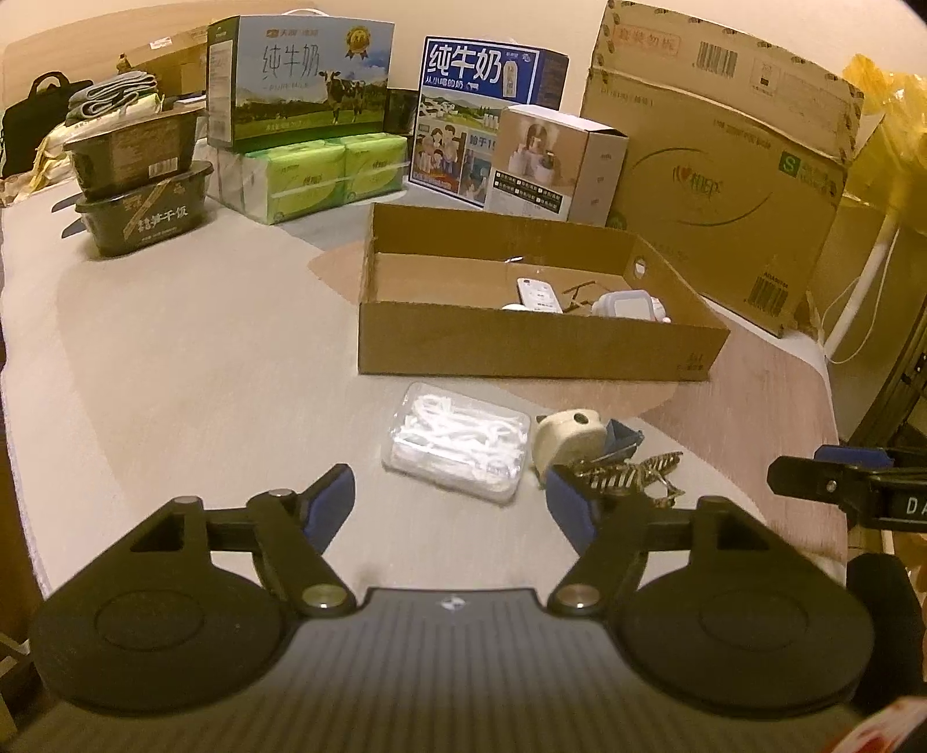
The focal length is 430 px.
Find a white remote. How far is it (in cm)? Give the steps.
Position in the image: (538, 295)
Opposite edges: (518, 293), (557, 297)
Size in pixels = sqrt((557 - 518)**2 + (297 - 293)**2) = 39 px
Actual size ~ 4.2 cm
Distance = focal length * actual size / size in pixels = 430 * 4.2 / 39 = 46.3 cm
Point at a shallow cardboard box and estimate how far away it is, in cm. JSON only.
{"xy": [521, 347], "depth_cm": 32.7}
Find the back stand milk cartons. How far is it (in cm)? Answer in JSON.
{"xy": [302, 80], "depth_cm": 48.7}
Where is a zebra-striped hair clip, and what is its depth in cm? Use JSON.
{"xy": [628, 472], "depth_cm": 26.8}
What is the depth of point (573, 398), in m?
0.34
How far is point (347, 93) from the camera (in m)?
0.56
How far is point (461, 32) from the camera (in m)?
1.10
